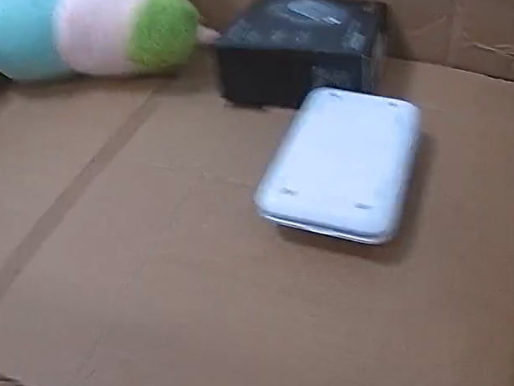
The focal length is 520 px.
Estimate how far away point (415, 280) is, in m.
0.24
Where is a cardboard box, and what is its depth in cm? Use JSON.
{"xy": [72, 248], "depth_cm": 27.9}
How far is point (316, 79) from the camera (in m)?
0.32
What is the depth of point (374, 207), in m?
0.24
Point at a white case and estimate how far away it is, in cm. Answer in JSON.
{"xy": [341, 169], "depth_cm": 26.3}
